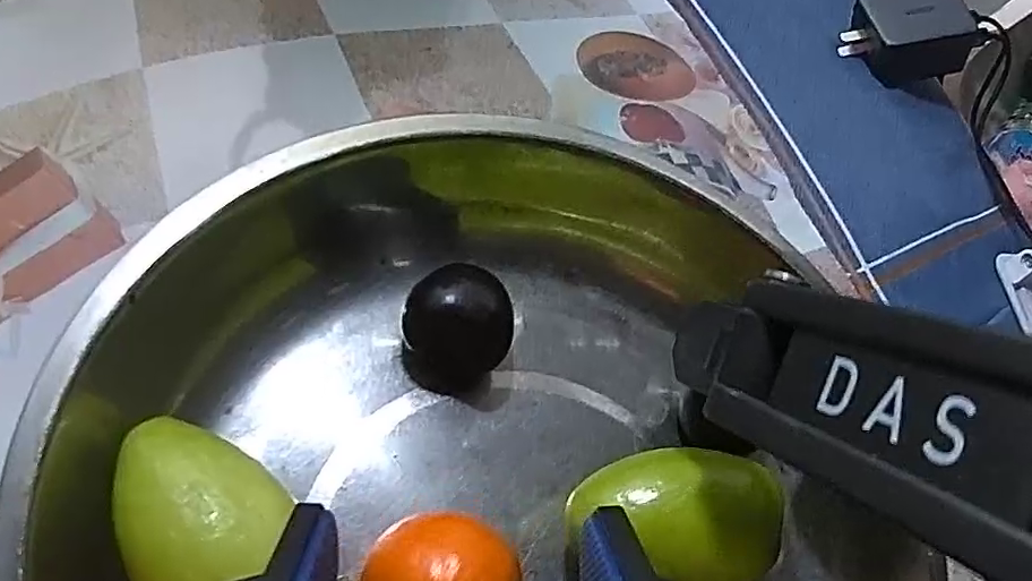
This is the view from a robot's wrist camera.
Horizontal move in the image needed to bring the steel bowl seen at (x=259, y=222) to the dark plum seen at (x=457, y=326): right.
Along the image's vertical axis, the steel bowl seen at (x=259, y=222) is displaced from the dark plum seen at (x=457, y=326) in this direction: up.
